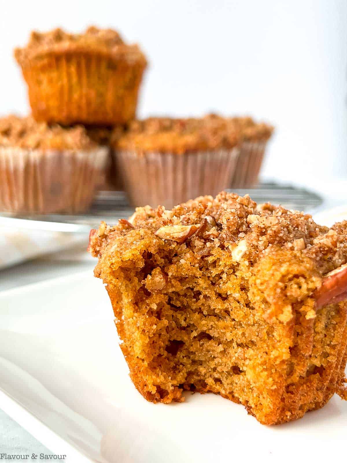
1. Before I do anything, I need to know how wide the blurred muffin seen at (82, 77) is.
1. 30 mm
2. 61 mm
2. 61 mm
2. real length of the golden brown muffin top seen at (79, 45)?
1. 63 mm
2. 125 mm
1. 63 mm
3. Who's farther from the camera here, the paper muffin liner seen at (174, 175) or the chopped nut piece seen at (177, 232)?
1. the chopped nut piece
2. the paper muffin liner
2. the paper muffin liner
